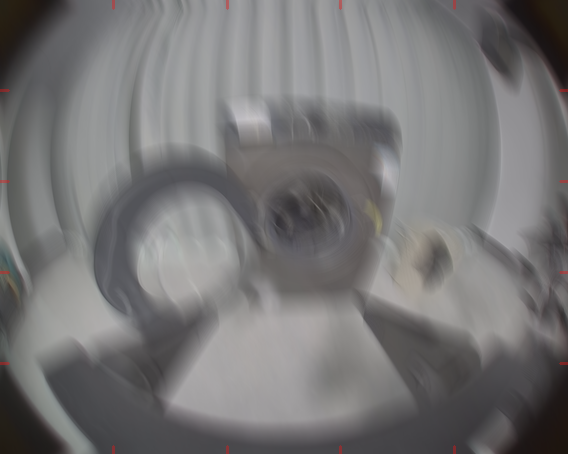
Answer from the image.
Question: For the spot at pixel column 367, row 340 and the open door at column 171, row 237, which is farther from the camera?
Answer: The spot at pixel column 367, row 340.

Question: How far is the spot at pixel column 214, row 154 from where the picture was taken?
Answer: Approx. 0.896 m.

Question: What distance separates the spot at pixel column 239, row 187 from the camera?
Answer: Approx. 0.410 m.

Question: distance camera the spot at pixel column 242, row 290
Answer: Approx. 0.388 m.

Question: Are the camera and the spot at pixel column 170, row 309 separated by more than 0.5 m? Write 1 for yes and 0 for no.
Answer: 0

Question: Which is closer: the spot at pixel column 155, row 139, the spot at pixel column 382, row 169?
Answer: The spot at pixel column 382, row 169.

